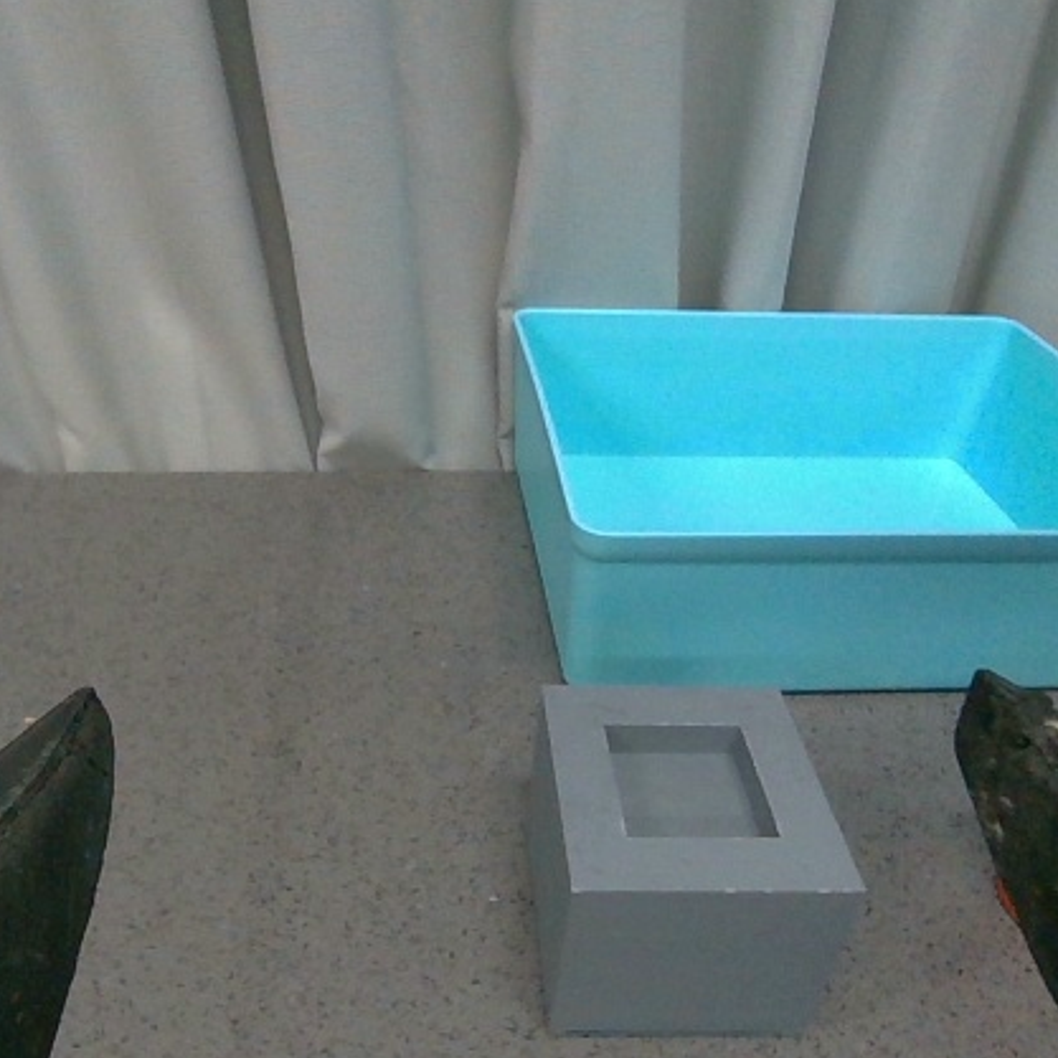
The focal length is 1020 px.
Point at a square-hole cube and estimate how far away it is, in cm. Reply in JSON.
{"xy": [696, 891], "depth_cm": 30.5}
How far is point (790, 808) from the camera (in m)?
0.332
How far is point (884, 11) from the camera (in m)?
0.536
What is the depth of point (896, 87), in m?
0.547
